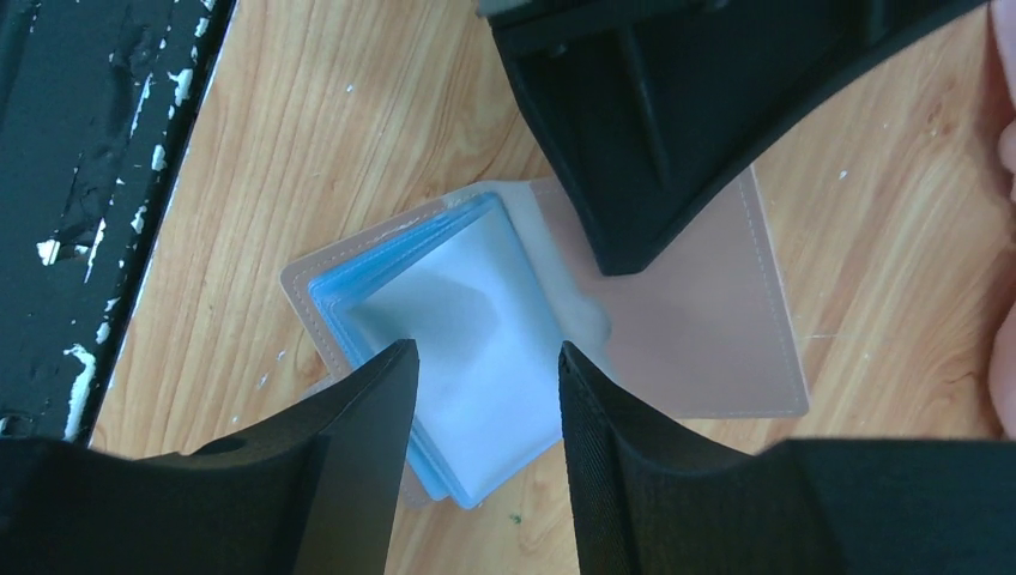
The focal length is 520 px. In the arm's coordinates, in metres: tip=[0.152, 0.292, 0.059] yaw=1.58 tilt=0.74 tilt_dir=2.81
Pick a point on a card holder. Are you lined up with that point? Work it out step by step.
Card holder: pixel (471, 278)
Spot straight below the gripper: (465, 331)
Offset right in the image ≈ 0.002 m
Offset up in the image ≈ 0.018 m
Image right, in the arm's axes = (cos(yaw), sin(yaw)) = (cos(1.58), sin(1.58)) = (-0.009, 1.000)
Image up, in the arm's axes = (-sin(yaw), cos(yaw)) = (-1.000, -0.009)
Move = offset right × image right + offset up × image up = 0.002 × (-0.009, 1.000) + 0.018 × (-1.000, -0.009) = (-0.018, 0.002) m
New position = tip + move = (0.152, 0.292) + (-0.018, 0.002) = (0.134, 0.294) m
Length of the move = √((-0.018)² + 0.002²) = 0.018 m
Lined up (within 0.02 m)? 0.018 < 0.02, so yes
